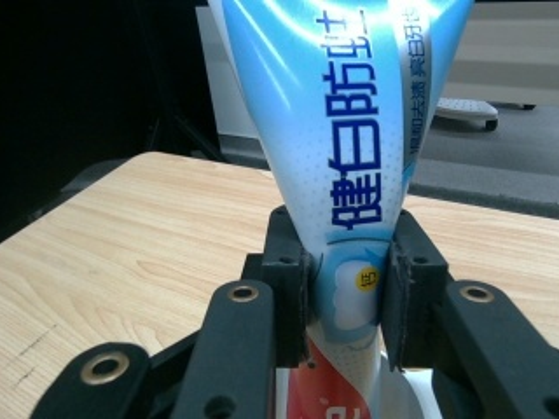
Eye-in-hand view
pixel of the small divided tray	No small divided tray in this image
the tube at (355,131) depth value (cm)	7.3
